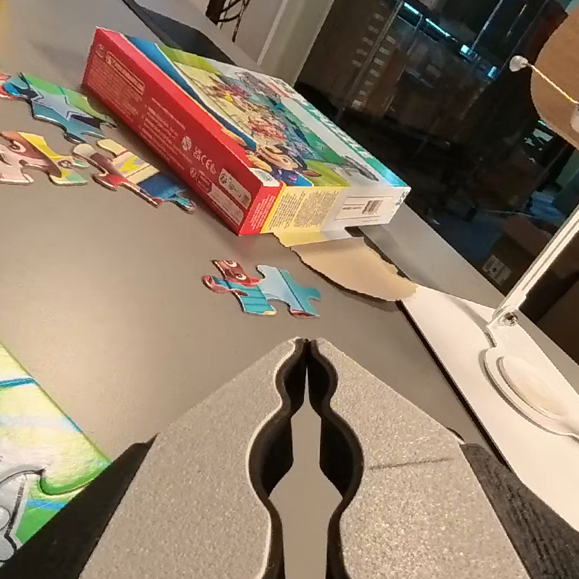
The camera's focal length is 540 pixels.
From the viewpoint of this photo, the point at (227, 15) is 144.0 inches away.
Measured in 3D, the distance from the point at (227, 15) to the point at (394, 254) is 140.0 inches.
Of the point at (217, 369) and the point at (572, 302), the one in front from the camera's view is the point at (217, 369).
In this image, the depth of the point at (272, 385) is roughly 4.3 inches.
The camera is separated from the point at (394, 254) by 19.3 inches.
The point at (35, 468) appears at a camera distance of 6.5 inches.
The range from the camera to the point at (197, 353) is 9.9 inches.
